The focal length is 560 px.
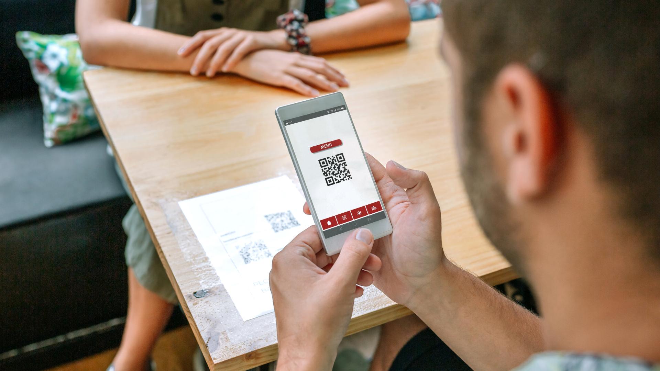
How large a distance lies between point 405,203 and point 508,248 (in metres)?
0.32

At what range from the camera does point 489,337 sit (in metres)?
0.75

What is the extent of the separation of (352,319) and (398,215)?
0.16 meters

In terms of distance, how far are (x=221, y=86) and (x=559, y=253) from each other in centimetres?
98

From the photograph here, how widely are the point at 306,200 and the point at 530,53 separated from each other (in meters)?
0.46

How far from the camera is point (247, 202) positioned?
92 centimetres

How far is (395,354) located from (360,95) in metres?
0.59

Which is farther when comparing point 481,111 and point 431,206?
point 431,206

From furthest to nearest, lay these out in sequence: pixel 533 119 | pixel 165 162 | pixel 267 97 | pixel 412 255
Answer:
pixel 267 97 → pixel 165 162 → pixel 412 255 → pixel 533 119

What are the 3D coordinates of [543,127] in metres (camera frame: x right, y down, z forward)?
(0.14, -0.04, 0.37)

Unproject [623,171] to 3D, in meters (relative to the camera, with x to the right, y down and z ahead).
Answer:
(0.19, -0.01, 0.36)

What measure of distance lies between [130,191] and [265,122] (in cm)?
30

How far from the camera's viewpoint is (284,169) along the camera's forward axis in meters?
1.00

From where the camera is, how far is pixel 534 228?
1.42ft

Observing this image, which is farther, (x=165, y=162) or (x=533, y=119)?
(x=165, y=162)

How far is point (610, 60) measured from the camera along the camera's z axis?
349 millimetres

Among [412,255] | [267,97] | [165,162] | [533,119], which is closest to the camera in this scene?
[533,119]

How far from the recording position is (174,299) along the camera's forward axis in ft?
4.15

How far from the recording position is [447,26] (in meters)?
0.48

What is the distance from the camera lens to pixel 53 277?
143 centimetres

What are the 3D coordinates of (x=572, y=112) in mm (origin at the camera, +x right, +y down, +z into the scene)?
(161, -48, 370)

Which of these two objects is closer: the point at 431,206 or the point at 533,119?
the point at 533,119

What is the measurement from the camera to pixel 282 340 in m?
0.65
